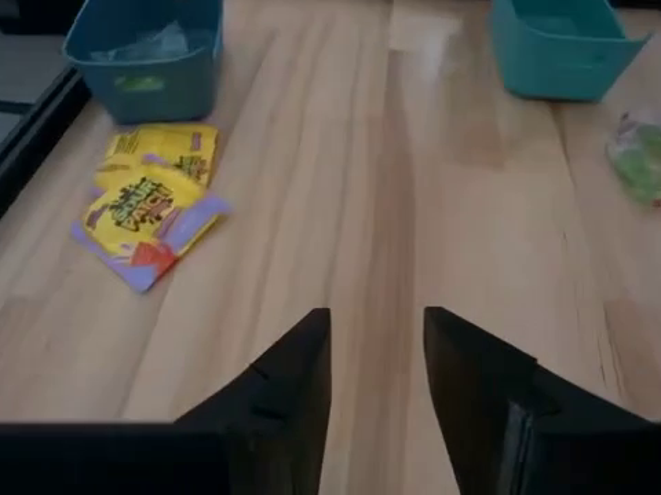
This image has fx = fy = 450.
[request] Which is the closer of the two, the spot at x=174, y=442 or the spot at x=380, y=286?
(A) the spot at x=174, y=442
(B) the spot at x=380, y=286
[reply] A
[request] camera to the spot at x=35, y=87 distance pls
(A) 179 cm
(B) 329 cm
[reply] A
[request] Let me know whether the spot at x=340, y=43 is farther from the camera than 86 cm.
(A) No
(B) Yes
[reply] A
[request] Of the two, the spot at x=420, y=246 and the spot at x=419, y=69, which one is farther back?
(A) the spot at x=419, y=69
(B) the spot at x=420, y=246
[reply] A
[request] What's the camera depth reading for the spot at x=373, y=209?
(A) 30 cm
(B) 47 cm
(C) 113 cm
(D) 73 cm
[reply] A
